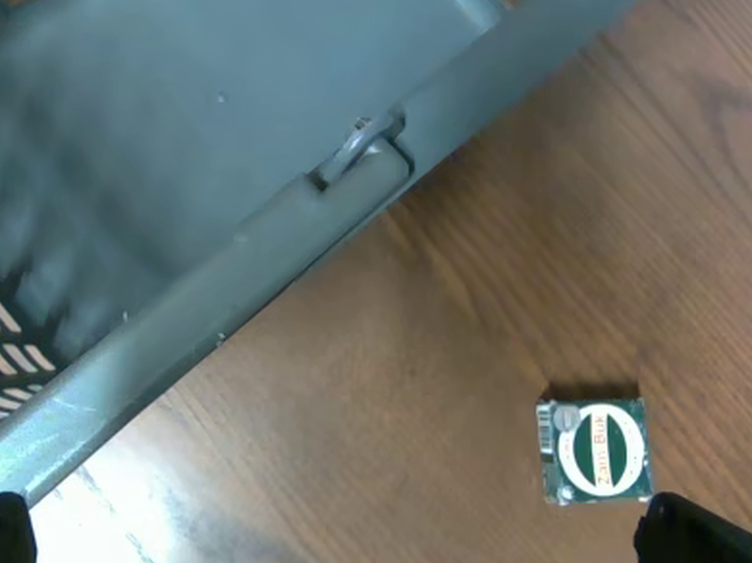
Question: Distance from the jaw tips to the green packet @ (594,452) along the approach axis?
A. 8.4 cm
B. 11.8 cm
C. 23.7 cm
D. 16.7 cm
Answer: C. 23.7 cm

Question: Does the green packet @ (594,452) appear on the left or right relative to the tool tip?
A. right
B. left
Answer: A. right

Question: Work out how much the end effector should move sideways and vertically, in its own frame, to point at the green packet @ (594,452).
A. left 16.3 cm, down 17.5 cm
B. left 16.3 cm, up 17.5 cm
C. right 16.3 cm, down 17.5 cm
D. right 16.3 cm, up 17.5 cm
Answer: C. right 16.3 cm, down 17.5 cm

